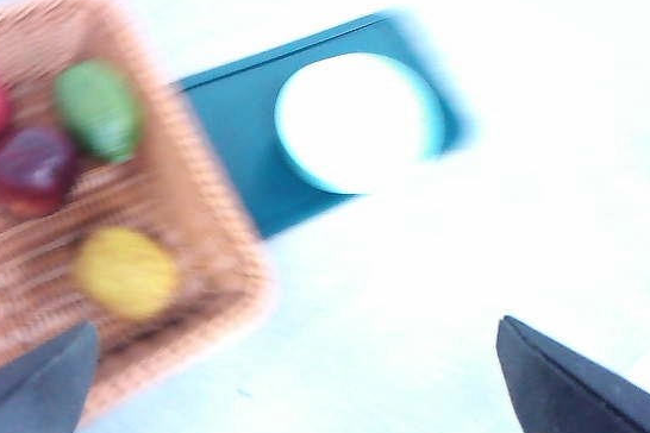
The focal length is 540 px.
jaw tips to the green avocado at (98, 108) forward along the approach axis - 11in
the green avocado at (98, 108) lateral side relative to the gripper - left
